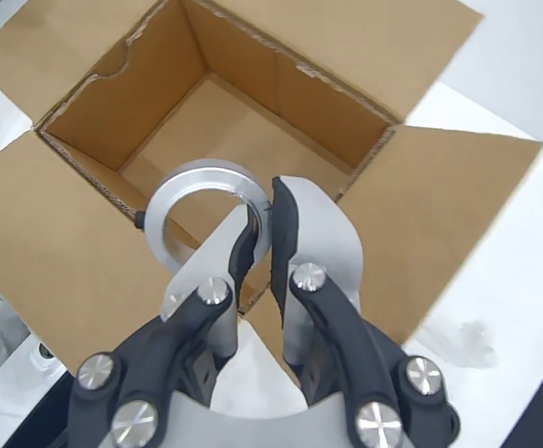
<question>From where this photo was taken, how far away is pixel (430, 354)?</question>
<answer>42cm</answer>
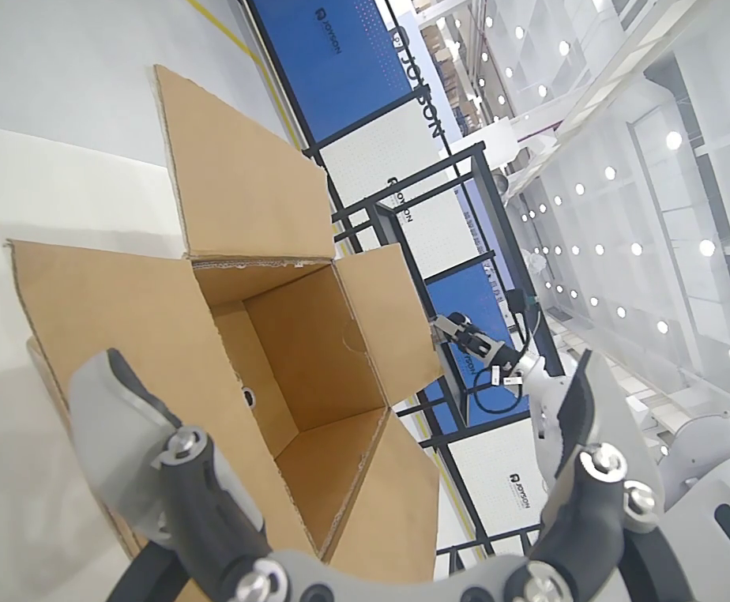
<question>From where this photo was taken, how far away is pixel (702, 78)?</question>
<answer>384cm</answer>
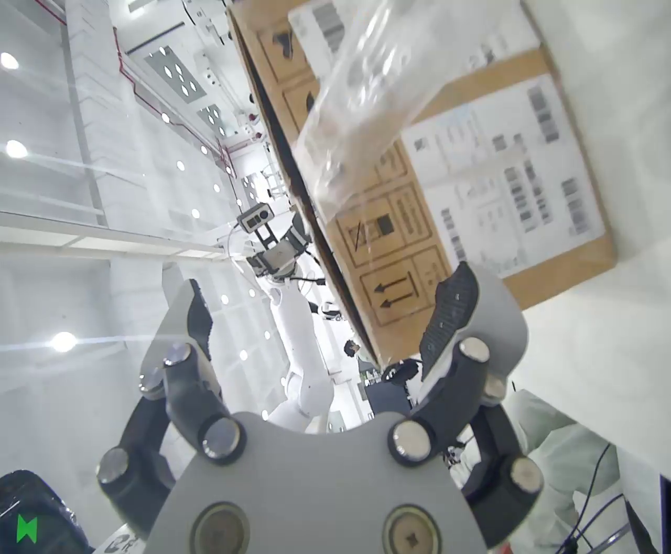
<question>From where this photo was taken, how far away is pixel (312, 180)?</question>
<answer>13cm</answer>
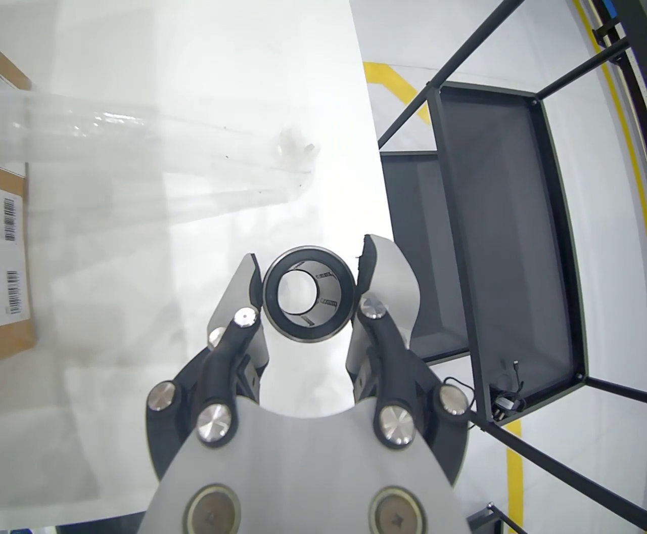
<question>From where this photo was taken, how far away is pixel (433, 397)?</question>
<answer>7cm</answer>
